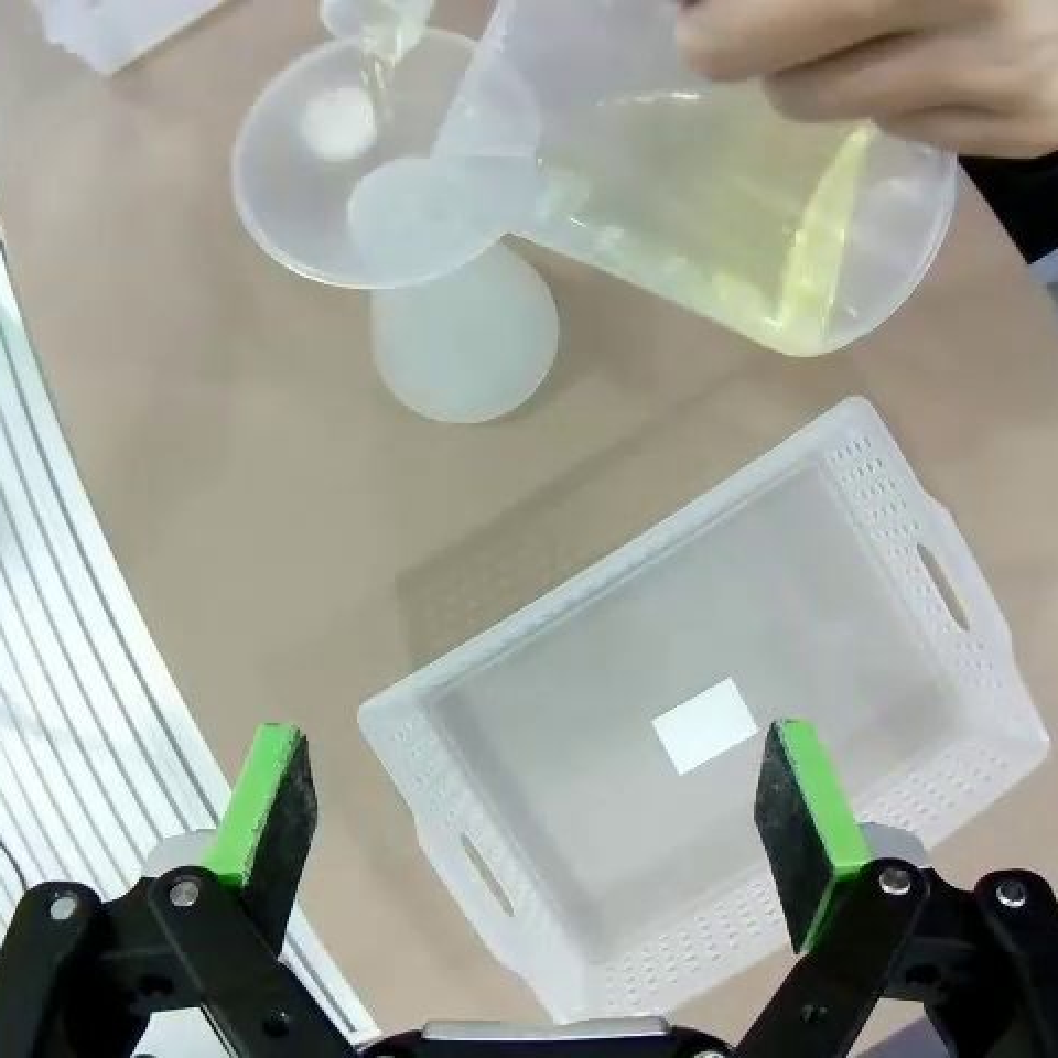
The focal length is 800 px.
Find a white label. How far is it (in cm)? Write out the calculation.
Position in the image: (706, 728)
Edge pixels: (666, 748), (746, 703)
Apparent size = √((746 - 666)² + (748 - 703)²) = 92 px
Real size ≈ 5.2 cm
Distance from the camera = focal length · real size / apparent size = 800 · 5.2 / 92 = 45.2 cm
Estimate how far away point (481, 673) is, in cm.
43.8
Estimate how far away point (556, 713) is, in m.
0.433
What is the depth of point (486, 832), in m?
0.419
